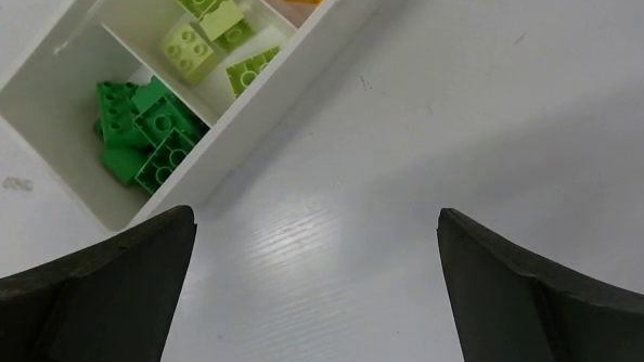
<question>distance from camera to the white divided tray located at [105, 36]?
A: 12.3 inches
B: 21.9 inches</question>
<answer>A</answer>
<question>Which way is the white divided tray, left or right of the gripper jaws?
A: left
B: right</question>
<answer>A</answer>
